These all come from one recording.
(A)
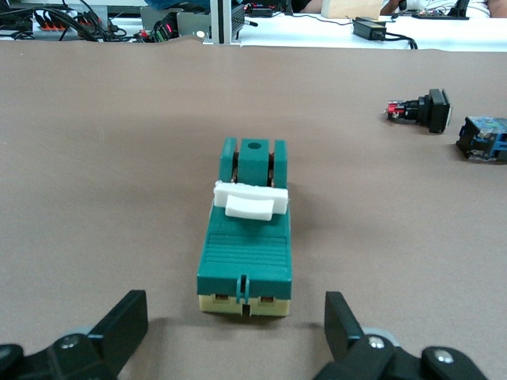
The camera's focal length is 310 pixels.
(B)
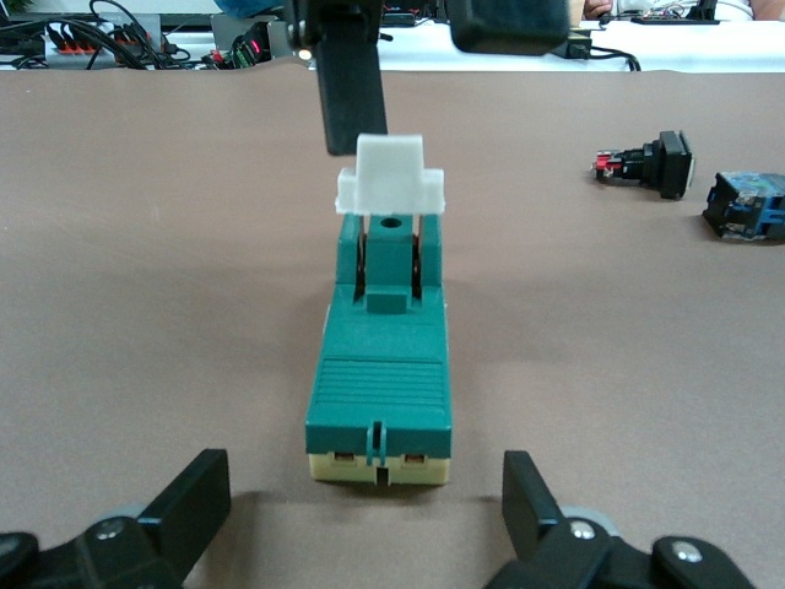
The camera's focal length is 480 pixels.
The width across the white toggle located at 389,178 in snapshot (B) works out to 4.0 cm.
